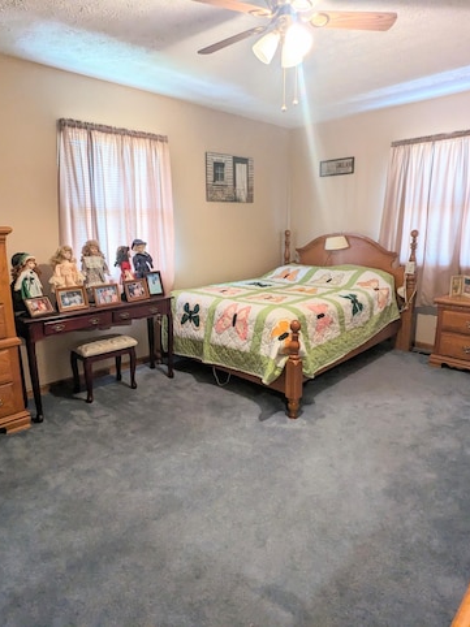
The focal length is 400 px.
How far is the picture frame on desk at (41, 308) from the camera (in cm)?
274.6
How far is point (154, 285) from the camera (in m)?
3.492
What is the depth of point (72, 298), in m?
2.883
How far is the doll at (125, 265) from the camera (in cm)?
338.7
